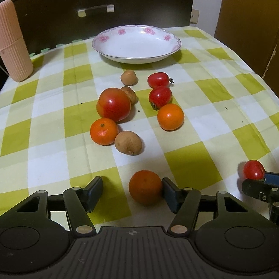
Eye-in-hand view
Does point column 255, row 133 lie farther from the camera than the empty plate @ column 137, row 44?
No
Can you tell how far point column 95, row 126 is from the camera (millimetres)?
Somewhere near 175 mm.
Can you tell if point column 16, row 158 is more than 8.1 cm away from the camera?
Yes
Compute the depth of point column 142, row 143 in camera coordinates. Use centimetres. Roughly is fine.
Maybe 19 cm.
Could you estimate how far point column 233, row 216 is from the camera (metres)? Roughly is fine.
Roughly 0.06 m.
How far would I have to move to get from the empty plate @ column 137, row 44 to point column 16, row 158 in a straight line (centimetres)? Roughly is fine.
Roughly 33 cm.
